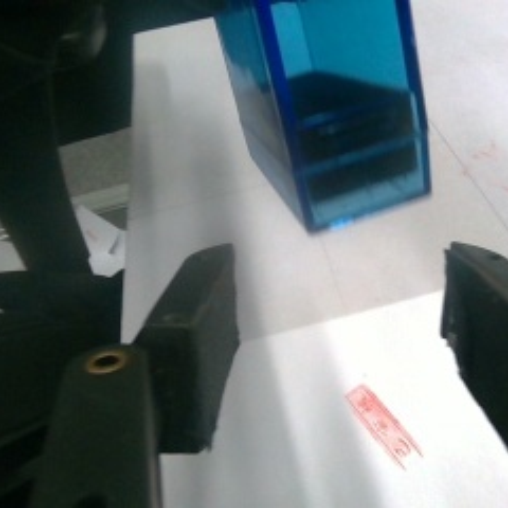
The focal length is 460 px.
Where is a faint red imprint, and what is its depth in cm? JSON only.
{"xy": [377, 418], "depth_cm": 18.1}
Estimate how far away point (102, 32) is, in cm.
33.3
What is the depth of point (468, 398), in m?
0.180
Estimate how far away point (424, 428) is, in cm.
17.6
